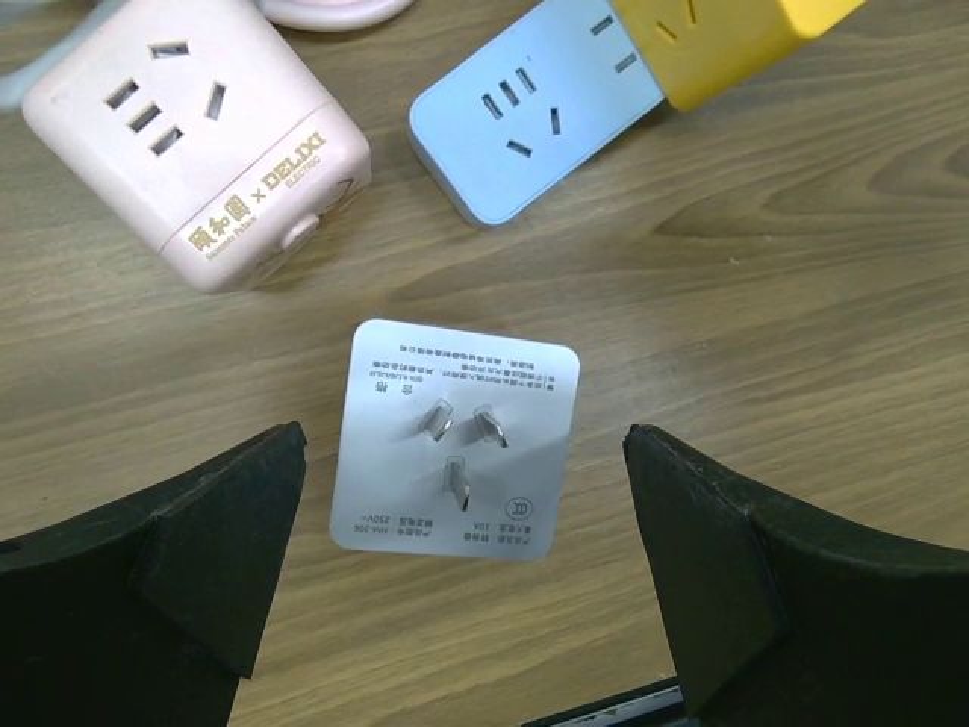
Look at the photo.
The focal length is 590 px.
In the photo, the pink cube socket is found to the left of the gripper.
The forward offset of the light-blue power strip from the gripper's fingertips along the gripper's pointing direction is 9 centimeters.
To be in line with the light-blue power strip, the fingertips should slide 2 centimeters to the right.
